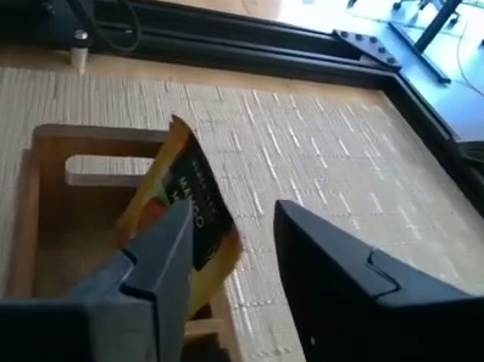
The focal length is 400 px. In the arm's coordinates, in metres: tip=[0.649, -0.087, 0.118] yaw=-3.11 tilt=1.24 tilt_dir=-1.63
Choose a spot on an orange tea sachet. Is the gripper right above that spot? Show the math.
Orange tea sachet: at (183, 202)
Spot straight below the gripper: (206, 284)
Error right in the image ≈ -0.016 m
Error up in the image ≈ -0.001 m
Image right, in the arm's axes = (cos(yaw), sin(yaw)) = (cos(-3.11), sin(-3.11)) = (-1.000, -0.032)
Image up, in the arm's axes = (-sin(yaw), cos(yaw)) = (0.032, -1.000)
Move = error right × image right + error up × image up = -0.016 × (-1.000, -0.032) + (-0.001) × (0.032, -1.000) = (0.016, 0.002) m
Goal = tip + move = (0.649, -0.087) + (0.016, 0.002) = (0.665, -0.085) m
Distance to move = √(0.016² + 0.002²) = 0.016 m
Lined up (within 0.02 m)? 0.016 < 0.02, so yes
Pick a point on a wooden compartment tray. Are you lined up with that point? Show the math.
Wooden compartment tray: at (49, 189)
Spot straight below the gripper: (206, 284)
Error right in the image ≈ -0.066 m
Error up in the image ≈ 0.056 m
Image right, in the arm's axes = (cos(yaw), sin(yaw)) = (cos(-3.11), sin(-3.11)) = (-1.000, -0.032)
Image up, in the arm's axes = (-sin(yaw), cos(yaw)) = (0.032, -1.000)
Move = error right × image right + error up × image up = -0.066 × (-1.000, -0.032) + 0.056 × (0.032, -1.000) = (0.068, -0.054) m
Goal = tip + move = (0.649, -0.087) + (0.068, -0.054) = (0.717, -0.141) m
Distance to move = √(0.068² + (-0.054)²) = 0.087 m
Lined up (within 0.02 m)? 0.087 ≥ 0.02, so no
